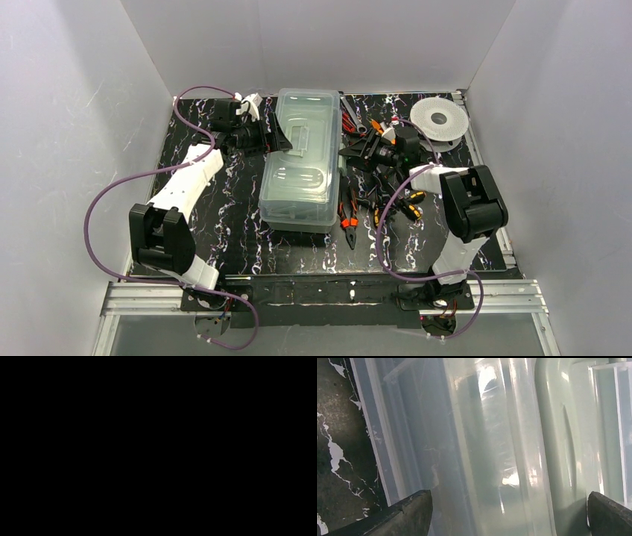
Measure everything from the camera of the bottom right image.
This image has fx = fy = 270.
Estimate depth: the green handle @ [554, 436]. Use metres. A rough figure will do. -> 0.13 metres
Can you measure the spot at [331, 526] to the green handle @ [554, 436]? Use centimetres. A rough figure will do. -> 24 centimetres
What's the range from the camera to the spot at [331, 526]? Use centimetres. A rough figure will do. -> 28 centimetres
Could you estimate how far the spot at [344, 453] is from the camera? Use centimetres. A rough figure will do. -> 28 centimetres
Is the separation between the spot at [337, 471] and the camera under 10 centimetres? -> no
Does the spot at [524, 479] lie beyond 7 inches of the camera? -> no
